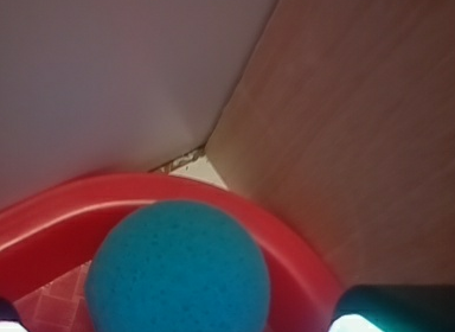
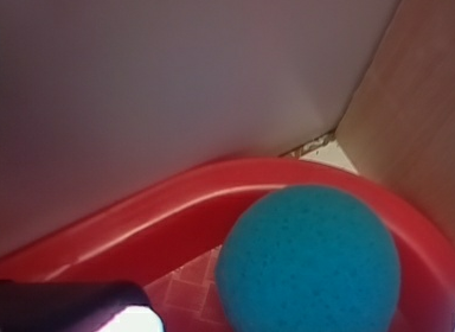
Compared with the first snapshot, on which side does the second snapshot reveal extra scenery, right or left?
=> Left.
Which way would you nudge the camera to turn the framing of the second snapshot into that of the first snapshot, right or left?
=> Right.
